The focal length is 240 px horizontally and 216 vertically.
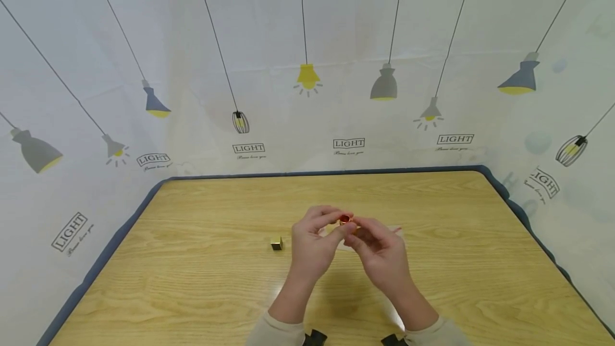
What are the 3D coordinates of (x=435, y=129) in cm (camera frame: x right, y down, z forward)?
(35.1, -13.4, 65.6)

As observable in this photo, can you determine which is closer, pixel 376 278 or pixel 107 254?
pixel 376 278

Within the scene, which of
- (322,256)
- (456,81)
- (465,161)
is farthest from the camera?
(465,161)

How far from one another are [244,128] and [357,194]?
0.38 metres

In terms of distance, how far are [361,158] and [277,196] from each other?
280 millimetres

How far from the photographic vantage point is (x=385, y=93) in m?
0.59

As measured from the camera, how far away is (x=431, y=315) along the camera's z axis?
13.00 inches

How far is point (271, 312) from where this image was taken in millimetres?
341

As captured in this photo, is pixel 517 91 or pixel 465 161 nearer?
pixel 517 91

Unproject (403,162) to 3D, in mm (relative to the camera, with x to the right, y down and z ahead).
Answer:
(293, -35, 731)

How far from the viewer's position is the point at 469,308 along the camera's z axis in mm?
445

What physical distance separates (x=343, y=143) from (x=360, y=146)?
53 mm

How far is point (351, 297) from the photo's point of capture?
1.561 ft

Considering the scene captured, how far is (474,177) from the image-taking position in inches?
27.78

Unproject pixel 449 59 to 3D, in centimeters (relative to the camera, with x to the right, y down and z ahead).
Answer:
(31.7, -28.2, 53.6)

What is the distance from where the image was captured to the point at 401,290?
0.34m

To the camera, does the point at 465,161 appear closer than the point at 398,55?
No

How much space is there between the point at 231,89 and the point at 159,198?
43.6 cm

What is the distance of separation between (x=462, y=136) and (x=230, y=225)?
2.251 feet

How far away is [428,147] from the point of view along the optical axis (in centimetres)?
69.3

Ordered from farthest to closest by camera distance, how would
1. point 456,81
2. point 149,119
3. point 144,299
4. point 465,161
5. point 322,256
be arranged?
1. point 465,161
2. point 149,119
3. point 456,81
4. point 144,299
5. point 322,256

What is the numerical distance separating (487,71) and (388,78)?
218 millimetres

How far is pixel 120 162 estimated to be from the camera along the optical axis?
0.63 metres
